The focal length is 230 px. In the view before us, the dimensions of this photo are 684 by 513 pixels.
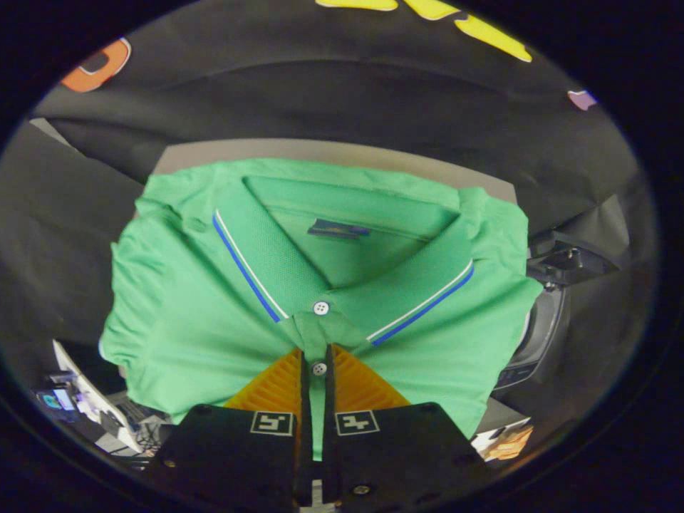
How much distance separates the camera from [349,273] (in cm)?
15.3

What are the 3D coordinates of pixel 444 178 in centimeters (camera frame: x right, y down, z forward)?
(10.7, -9.1, 20.5)

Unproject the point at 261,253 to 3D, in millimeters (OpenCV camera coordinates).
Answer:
(-53, -3, 143)

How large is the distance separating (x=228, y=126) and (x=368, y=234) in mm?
564

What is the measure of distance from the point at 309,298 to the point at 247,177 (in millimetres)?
114

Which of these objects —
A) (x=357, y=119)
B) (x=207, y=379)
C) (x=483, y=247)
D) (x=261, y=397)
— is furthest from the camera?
(x=357, y=119)

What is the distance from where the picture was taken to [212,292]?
14.0cm

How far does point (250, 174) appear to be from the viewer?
0.157 meters

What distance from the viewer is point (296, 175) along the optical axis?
0.158 metres

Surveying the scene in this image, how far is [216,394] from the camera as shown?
0.391 feet

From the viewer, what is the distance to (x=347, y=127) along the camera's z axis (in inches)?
20.59

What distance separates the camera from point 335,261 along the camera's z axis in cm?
15.3

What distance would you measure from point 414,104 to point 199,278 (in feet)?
1.934

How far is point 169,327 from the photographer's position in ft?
0.425

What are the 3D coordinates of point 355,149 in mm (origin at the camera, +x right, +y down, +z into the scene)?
(15, -120, 203)

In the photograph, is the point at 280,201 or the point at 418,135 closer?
the point at 280,201

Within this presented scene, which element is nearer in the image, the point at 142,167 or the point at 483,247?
the point at 483,247

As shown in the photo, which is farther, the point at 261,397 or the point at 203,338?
the point at 203,338

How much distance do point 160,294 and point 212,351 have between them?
0.225 feet

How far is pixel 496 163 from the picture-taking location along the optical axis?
0.609 meters

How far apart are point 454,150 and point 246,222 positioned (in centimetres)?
72.3

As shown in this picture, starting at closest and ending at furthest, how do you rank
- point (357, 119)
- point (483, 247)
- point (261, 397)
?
point (261, 397) < point (483, 247) < point (357, 119)

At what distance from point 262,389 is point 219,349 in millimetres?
63
